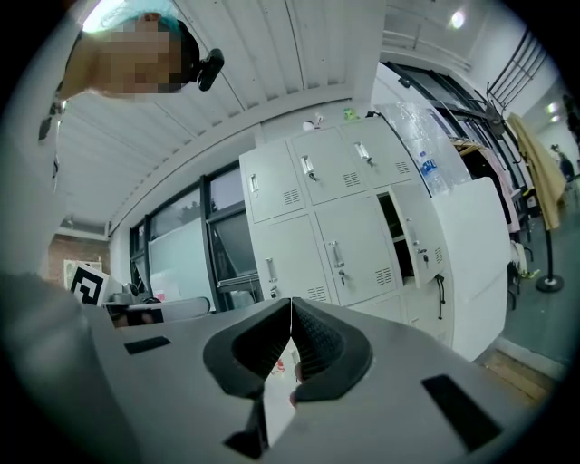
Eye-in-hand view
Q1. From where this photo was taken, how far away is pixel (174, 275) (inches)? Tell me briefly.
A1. Estimated at 40.3 inches.

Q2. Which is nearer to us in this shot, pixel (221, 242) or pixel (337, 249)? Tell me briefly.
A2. Should be pixel (337, 249).

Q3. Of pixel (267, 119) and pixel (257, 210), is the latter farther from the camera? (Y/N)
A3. N.

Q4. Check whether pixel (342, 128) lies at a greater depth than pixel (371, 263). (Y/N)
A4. Y.

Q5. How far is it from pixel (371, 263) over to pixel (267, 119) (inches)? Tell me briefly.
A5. My estimate is 66.2 inches.

